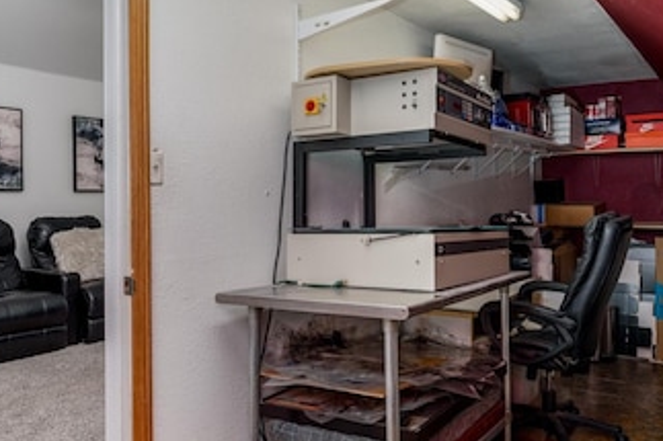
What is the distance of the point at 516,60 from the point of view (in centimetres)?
390

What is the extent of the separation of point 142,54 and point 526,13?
6.34 ft

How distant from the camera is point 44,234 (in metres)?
5.56

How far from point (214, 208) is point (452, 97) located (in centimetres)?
96

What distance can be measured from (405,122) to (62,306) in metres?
3.76

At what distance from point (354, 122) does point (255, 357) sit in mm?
922

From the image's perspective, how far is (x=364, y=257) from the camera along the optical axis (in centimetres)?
210

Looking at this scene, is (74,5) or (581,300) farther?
(74,5)

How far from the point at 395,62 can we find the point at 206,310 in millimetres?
1077

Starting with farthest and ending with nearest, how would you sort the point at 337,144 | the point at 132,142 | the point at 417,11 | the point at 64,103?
the point at 64,103 > the point at 417,11 > the point at 337,144 > the point at 132,142

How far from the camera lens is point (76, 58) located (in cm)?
544

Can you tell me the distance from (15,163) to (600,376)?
508 cm

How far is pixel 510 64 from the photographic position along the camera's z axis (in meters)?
4.02

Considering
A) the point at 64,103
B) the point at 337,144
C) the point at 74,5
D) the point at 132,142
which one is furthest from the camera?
the point at 64,103

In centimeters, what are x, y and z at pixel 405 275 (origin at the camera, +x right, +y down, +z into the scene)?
(26, 18, 201)

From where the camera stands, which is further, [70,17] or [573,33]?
[70,17]

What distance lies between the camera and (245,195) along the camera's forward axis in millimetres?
2274

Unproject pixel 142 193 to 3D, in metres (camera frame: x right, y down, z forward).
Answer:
(-0.57, -0.09, 1.92)

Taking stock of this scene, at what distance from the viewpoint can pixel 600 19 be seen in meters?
2.93

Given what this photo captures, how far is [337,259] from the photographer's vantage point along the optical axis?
2.17 metres

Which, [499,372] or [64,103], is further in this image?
[64,103]

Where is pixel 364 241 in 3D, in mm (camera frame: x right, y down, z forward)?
(125, 68, 2099)

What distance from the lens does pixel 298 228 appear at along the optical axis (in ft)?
7.57
